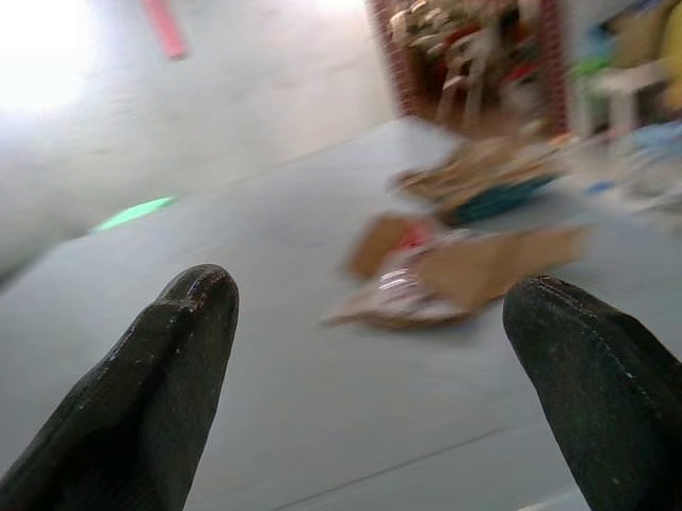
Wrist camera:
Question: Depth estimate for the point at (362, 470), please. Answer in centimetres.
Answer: About 21.3 cm.

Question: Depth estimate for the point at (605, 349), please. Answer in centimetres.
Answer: About 7.0 cm.

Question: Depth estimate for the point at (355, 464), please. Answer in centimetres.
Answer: About 21.7 cm.

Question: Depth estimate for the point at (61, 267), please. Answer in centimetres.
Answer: About 77.3 cm.

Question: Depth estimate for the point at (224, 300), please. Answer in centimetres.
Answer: About 9.1 cm.

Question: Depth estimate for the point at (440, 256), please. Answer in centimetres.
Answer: About 34.0 cm.

